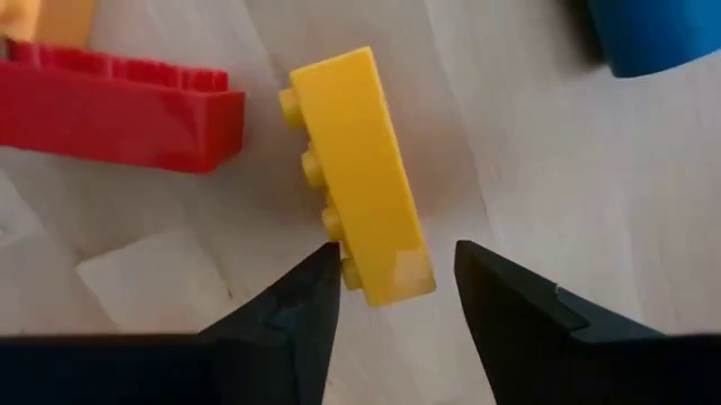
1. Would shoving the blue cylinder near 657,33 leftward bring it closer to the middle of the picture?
yes
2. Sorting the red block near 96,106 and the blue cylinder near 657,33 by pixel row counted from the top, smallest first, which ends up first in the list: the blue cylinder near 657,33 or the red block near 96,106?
the blue cylinder
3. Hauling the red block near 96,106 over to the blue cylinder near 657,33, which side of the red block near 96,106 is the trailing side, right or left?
left
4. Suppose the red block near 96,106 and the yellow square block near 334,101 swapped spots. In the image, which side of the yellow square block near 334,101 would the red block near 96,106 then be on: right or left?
right
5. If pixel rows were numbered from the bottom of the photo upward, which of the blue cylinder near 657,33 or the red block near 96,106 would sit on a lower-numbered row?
the red block
